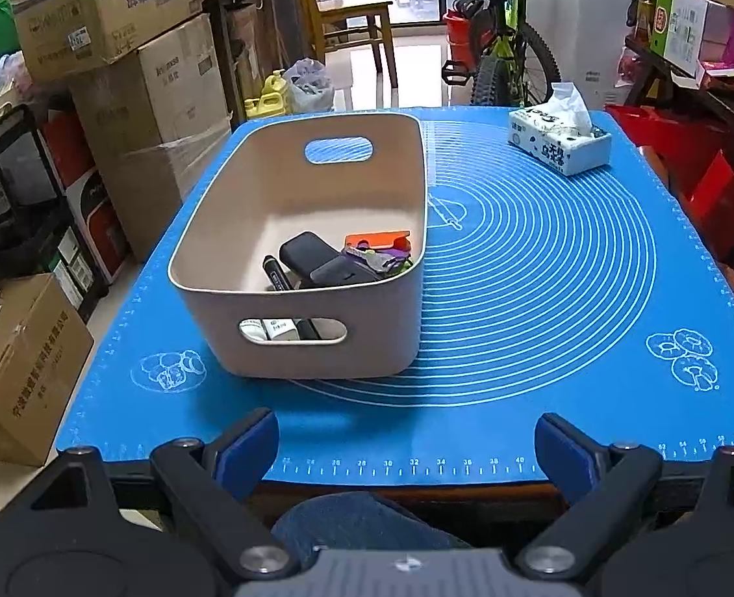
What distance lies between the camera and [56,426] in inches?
36.19

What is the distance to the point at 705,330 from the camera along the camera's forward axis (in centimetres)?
38.6

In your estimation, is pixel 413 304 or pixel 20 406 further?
pixel 20 406

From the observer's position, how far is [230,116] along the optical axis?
1388 mm

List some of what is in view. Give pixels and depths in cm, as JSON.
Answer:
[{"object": "beige bin", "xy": [305, 346], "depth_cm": 36.2}, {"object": "desk", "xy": [539, 281], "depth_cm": 46.1}]

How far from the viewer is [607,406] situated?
347 millimetres

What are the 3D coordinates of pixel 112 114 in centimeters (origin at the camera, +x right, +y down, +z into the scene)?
(-63.1, -44.5, 101.0)

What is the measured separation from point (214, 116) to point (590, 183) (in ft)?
3.550

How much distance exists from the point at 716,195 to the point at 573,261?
2.225ft

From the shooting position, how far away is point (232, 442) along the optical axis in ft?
0.373

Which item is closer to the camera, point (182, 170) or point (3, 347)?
point (3, 347)

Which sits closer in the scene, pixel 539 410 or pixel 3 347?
pixel 539 410

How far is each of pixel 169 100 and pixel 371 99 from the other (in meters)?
1.250

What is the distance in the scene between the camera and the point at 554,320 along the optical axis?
1.385 feet

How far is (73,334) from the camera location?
3.386 ft

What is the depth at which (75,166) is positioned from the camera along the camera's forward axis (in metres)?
1.078

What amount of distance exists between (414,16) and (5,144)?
2.875 metres

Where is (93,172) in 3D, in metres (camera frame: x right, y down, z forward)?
(-0.754, -0.343, 1.145)
